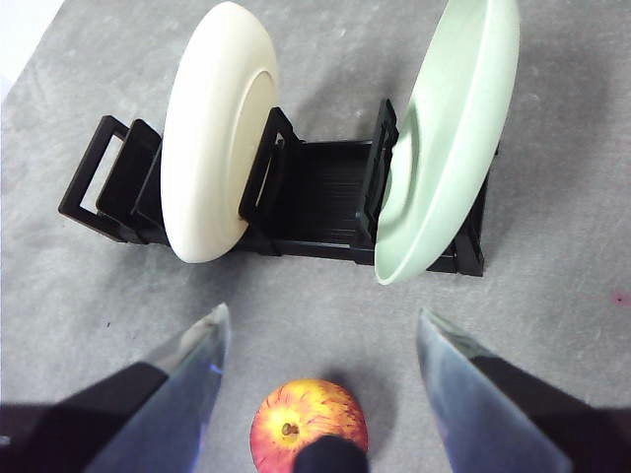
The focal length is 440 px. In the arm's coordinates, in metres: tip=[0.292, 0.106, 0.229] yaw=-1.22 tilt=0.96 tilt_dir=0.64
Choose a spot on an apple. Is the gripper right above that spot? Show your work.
Apple: at (308, 409)
Going straight down, the gripper lands at: (443, 435)
Gap right in the image ≈ -0.071 m
Gap up in the image ≈ 0.010 m
Image right, in the arm's axes = (cos(yaw), sin(yaw)) = (cos(-1.22), sin(-1.22)) = (0.344, -0.939)
Image up, in the arm's axes = (-sin(yaw), cos(yaw)) = (0.939, 0.344)
Move = gap right × image right + gap up × image up = -0.071 × (0.344, -0.939) + 0.010 × (0.939, 0.344) = (-0.015, 0.070) m
Goal = tip + move = (0.292, 0.106) + (-0.015, 0.070) = (0.277, 0.176) m
Distance to move = √((-0.015)² + 0.070²) = 0.072 m
Lined up (within 0.02 m)? 0.072 ≥ 0.02, so no
